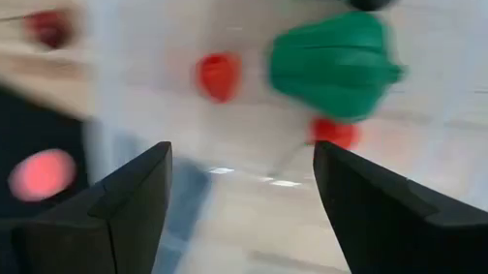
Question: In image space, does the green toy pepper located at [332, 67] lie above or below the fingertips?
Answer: above

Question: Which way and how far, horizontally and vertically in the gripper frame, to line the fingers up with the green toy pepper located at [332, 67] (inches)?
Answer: 1 right; 1 up

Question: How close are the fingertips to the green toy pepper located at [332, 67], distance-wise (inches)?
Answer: 2

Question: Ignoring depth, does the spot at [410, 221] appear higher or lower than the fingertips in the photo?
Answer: lower

